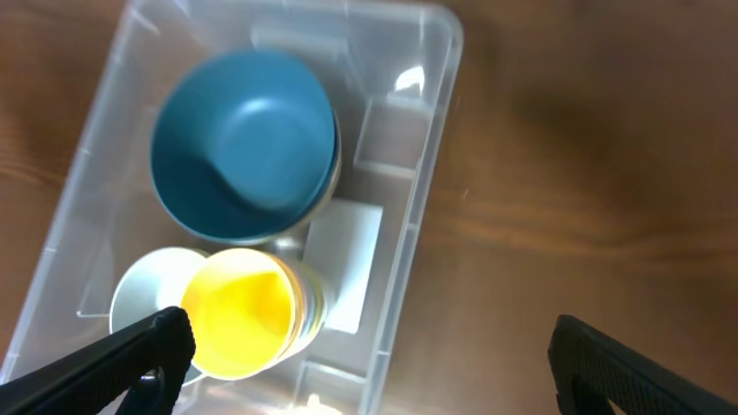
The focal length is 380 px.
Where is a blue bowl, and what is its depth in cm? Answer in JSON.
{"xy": [245, 140], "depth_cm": 37.8}
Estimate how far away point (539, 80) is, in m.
0.376
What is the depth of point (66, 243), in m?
0.294
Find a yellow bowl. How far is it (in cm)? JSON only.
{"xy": [239, 300], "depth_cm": 28.0}
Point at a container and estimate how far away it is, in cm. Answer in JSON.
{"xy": [377, 47], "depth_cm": 29.6}
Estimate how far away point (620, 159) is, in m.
0.350
